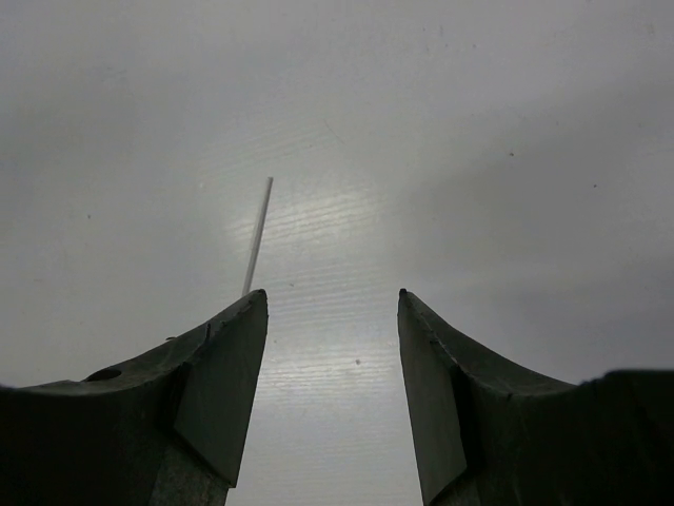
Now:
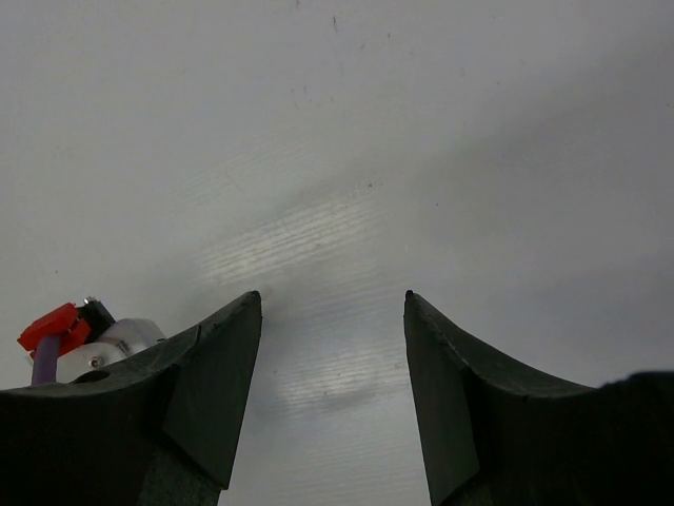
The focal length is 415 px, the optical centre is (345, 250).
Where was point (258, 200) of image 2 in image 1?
[364, 157]
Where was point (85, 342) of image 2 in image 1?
moved
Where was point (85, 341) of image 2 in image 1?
moved
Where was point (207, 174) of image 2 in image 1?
[301, 119]
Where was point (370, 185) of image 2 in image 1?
[512, 153]
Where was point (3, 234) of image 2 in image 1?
[27, 167]
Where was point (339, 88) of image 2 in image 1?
[487, 32]
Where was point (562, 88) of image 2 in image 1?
out of view
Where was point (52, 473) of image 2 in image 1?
on the gripper
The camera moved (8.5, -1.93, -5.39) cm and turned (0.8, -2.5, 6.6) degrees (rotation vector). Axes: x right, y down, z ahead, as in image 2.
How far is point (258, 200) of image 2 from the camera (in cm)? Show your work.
Match in image 1: (364, 157)
Lens distortion: small
Corrected for the turn = (364, 157) rotated by (-0.8, 2.5, -6.6) degrees = (372, 160)
Disparity in x = 372 - 258 = 114 px
Pixels from centre = 372 - 345 = 27 px
Depth = (focal length * move right - pixels from centre * move ahead) / disparity = (415 * 8.5 - 27 * (-5.39)) / 114 = (3527.5 - (-145.53)) / 114 = 3673.03 / 114 = 32.2 cm
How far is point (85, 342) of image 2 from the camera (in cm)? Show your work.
Match in image 1: it moved, so can't triangulate
Depth by eye ≈ 18.6 cm
